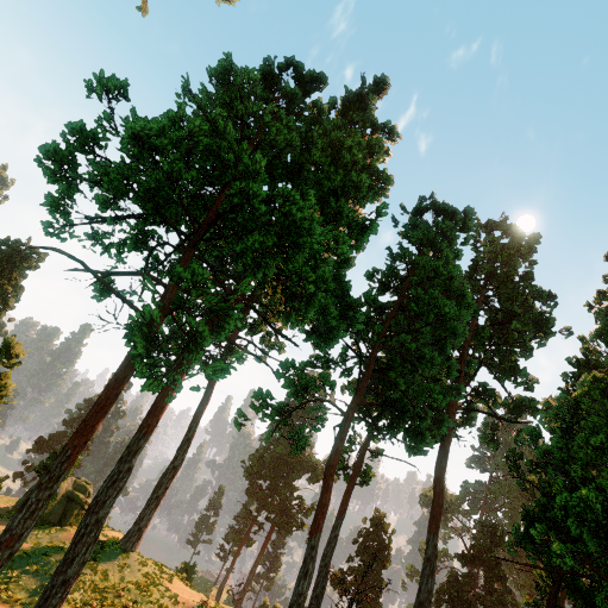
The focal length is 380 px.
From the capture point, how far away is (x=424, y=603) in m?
22.4

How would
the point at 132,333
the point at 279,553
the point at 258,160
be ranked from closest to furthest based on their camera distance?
the point at 132,333
the point at 258,160
the point at 279,553

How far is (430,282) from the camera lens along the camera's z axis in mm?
24756

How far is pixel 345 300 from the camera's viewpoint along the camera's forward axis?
20.1m

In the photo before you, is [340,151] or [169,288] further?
[340,151]

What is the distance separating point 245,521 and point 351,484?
45.8m

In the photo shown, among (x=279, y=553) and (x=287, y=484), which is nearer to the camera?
(x=287, y=484)

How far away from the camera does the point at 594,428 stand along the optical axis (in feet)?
47.2

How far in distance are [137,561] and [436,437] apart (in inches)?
791

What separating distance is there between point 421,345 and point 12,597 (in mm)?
21981

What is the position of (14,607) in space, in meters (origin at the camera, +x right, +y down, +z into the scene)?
(-10.80, 11.43, 14.88)

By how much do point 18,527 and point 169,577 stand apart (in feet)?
59.4

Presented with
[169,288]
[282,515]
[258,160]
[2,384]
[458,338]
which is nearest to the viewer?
[258,160]

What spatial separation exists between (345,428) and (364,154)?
15.1m

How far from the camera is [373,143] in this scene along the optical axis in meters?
21.5

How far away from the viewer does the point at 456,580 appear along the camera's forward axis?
145 ft

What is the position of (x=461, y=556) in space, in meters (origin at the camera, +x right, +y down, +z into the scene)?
(19.67, 31.40, 44.99)

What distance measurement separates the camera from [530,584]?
57.8 metres

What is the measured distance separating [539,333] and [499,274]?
6.62 metres

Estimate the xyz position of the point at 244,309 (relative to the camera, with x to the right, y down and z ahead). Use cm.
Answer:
(-442, 47, 2962)

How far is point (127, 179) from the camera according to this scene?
12972 millimetres

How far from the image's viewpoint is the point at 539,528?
1457cm

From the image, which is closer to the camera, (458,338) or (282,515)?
(458,338)
